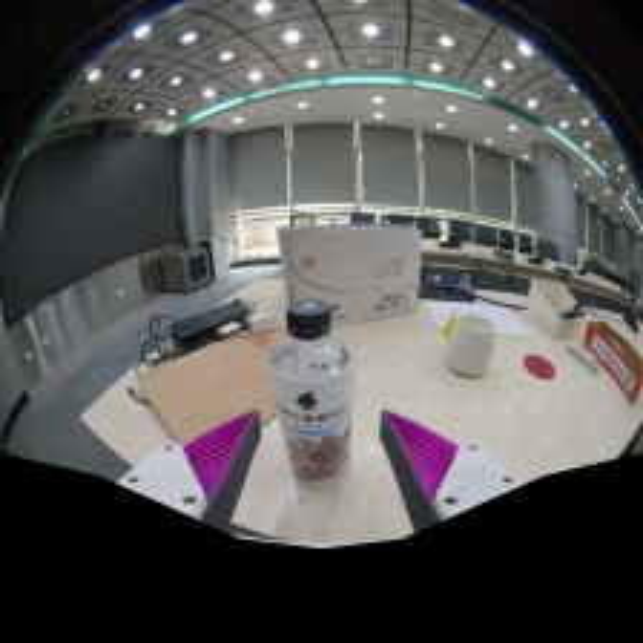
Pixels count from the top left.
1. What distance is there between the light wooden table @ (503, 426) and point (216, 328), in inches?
Around 23.0 inches.
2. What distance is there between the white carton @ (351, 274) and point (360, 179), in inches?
Around 193.6 inches.
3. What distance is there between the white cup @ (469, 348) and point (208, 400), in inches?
Around 16.6 inches.
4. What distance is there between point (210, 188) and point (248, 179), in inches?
Around 42.3 inches.
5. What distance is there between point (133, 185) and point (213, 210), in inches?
Around 69.4 inches.
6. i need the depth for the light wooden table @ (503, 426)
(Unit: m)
It's 0.261 metres away.
